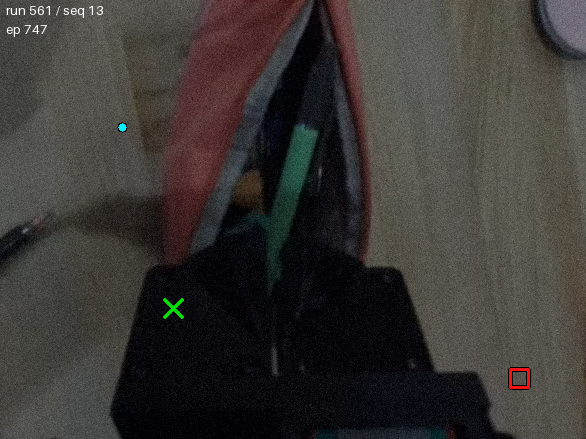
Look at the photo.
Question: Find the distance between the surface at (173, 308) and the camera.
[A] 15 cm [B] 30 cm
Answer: [A]

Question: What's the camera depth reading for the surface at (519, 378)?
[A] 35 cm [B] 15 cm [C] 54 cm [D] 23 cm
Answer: [A]

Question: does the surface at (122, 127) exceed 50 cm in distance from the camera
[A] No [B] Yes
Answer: [A]

